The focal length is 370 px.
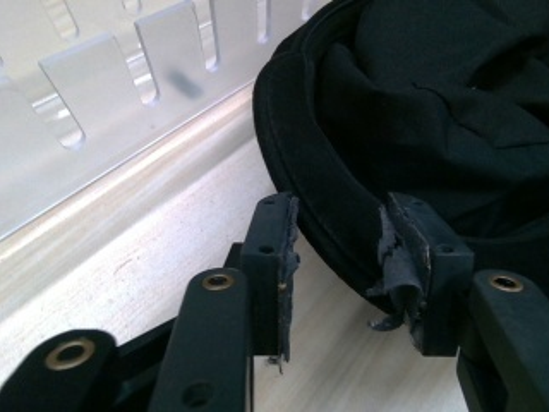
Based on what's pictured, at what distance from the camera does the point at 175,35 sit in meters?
0.169

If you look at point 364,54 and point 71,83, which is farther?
point 364,54

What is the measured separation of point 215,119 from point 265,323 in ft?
0.538

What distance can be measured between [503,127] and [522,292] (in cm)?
12.2

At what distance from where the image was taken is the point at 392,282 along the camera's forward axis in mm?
81

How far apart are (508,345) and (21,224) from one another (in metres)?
0.188

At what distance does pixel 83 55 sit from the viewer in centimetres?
14.3

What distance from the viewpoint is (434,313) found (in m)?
0.075

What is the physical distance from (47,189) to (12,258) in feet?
0.105

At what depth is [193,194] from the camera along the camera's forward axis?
0.192 m

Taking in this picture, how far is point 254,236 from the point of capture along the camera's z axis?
3.31 inches

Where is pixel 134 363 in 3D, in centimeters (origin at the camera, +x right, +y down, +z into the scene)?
(-2.4, 2.7, 6.5)

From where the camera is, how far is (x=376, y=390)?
0.482 ft

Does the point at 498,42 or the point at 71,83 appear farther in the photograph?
the point at 498,42

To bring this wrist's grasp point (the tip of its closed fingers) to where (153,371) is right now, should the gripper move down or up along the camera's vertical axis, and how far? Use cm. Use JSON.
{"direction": "down", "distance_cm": 2.1}

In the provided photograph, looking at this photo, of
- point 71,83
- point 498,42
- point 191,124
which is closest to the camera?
point 71,83

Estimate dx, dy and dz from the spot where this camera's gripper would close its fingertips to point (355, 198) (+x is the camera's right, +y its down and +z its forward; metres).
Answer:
(0.006, -0.010, 0.004)

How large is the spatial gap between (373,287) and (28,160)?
5.53 inches

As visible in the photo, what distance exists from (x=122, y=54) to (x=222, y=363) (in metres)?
0.142

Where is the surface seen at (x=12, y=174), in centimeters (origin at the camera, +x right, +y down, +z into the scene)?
(-10.1, -1.2, 15.3)

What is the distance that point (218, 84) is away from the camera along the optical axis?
0.212 meters

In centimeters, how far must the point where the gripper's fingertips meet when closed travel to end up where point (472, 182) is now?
7.8

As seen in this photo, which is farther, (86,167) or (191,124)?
(191,124)

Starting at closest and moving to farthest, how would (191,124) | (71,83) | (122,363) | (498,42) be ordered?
(122,363) < (71,83) < (498,42) < (191,124)

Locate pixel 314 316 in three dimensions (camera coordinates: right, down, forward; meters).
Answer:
(0.018, 0.049, 0.162)

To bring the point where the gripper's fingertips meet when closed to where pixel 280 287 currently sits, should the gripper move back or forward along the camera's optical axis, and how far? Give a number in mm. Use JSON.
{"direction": "back", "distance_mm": 35}

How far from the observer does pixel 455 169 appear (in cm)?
15.1
